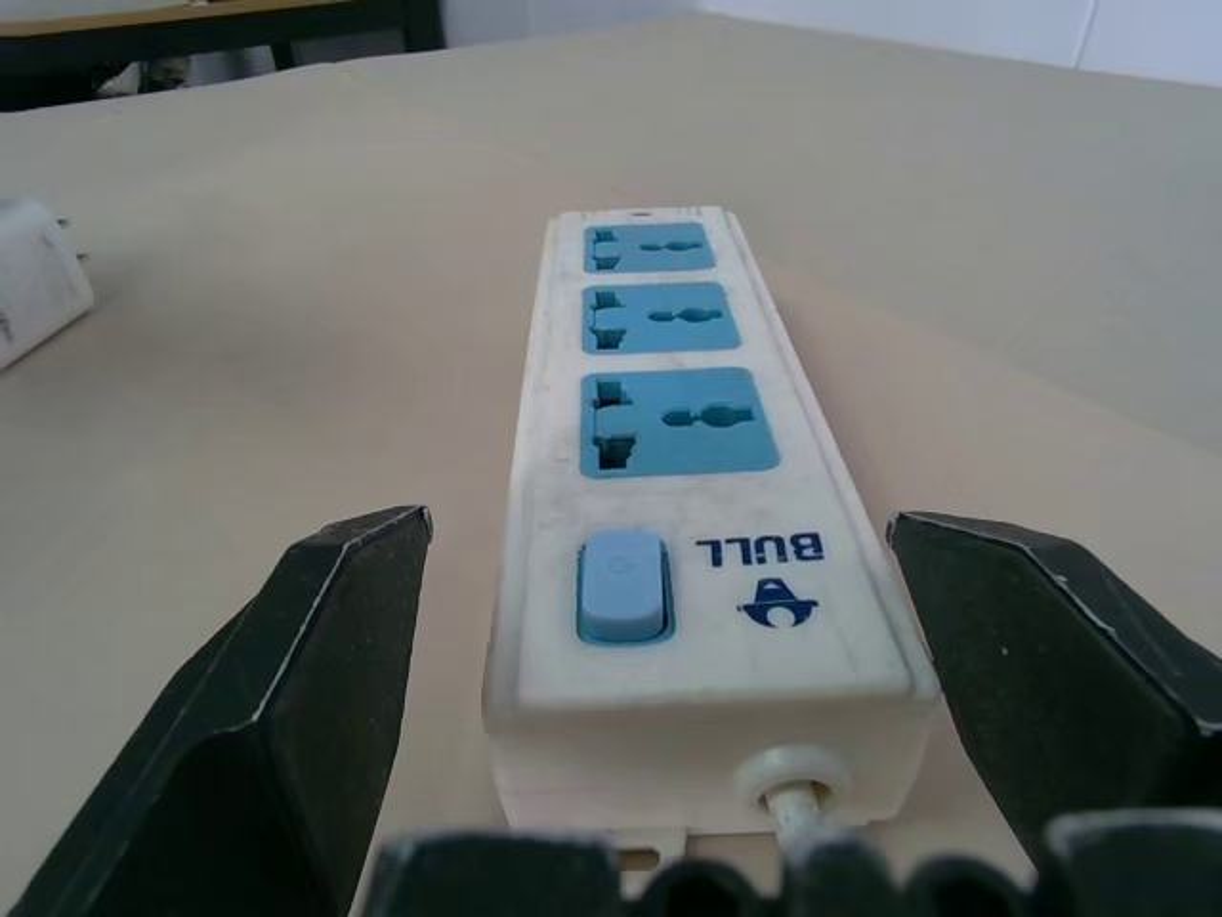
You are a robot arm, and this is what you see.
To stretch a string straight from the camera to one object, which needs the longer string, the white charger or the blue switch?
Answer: the white charger
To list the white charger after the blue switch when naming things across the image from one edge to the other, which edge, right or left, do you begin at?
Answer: right
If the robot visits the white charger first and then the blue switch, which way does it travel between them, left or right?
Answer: right
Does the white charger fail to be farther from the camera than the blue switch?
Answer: no
